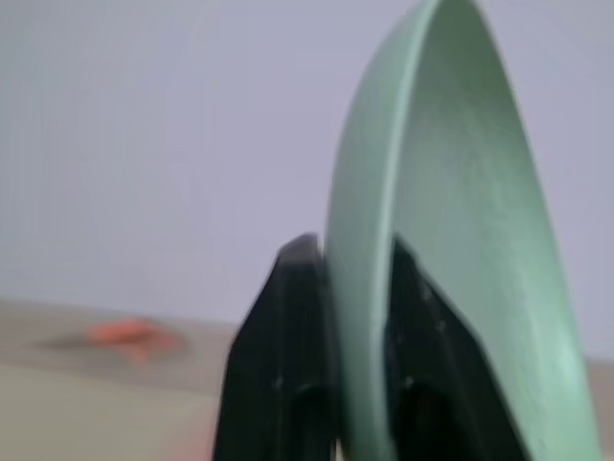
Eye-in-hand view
Of the two, the green plate at (469,241) and the spot at pixel (312,317), the farther is the green plate at (469,241).
The spot at pixel (583,418) has a depth from the camera of 8 in.
Measured point to point, the spot at pixel (343,418) and the green plate at (469,241) are 5 in apart.
